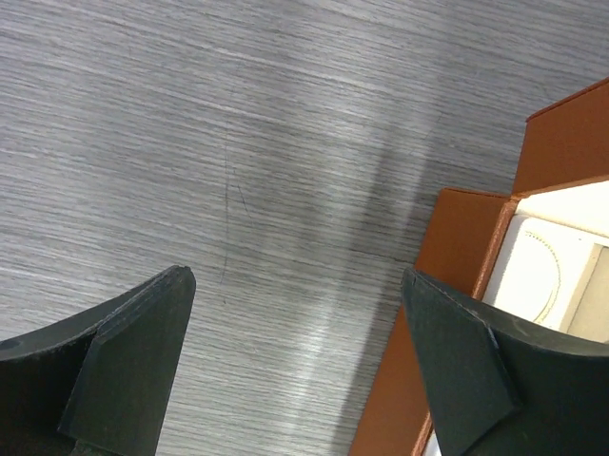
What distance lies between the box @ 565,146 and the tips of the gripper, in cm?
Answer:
9.8 cm
